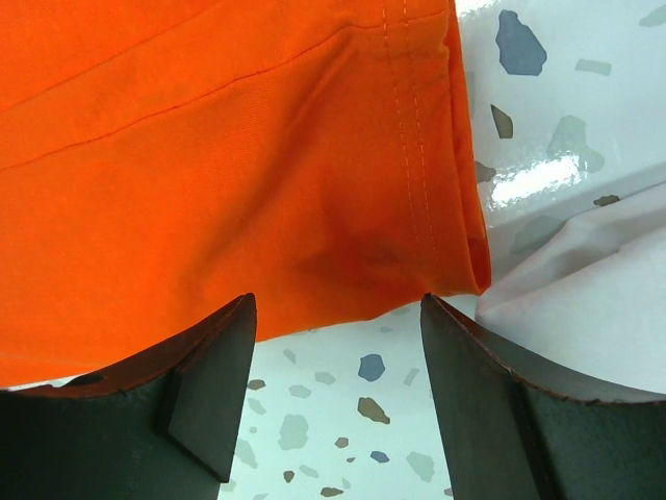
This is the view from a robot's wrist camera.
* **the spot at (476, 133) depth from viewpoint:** 14.1 cm
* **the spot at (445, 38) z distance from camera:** 11.8 cm
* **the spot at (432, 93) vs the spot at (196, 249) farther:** the spot at (196, 249)
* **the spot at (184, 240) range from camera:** 16.7 cm
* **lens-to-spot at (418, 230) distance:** 14.7 cm
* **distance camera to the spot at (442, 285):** 15.3 cm
